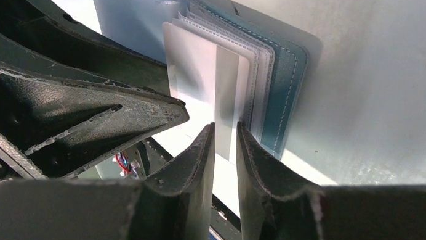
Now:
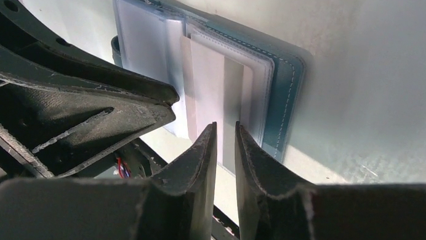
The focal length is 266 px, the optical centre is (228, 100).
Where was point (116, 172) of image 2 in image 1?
[113, 160]
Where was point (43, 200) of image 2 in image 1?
on the gripper
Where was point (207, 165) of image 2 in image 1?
on the gripper
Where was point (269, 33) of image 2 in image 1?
[272, 17]
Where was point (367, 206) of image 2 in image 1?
on the gripper
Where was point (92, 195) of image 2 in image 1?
on the gripper
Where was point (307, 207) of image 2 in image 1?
on the gripper
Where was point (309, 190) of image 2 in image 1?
on the gripper
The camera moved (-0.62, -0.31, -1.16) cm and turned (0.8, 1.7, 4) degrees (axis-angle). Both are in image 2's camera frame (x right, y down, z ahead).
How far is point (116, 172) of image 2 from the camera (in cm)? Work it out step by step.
In image 1: (113, 160)
Lens distortion: small
Corrected for the turn = (113, 160) rotated by (-0.8, -1.7, -4) degrees = (108, 173)
Disparity in x = 108 − 116 = -8 px, too small to triangulate
Depth by eye ≈ 39.4 cm
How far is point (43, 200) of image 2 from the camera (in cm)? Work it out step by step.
In image 1: it moves with the camera, so can't triangulate
Depth by eye ≈ 3.2 cm
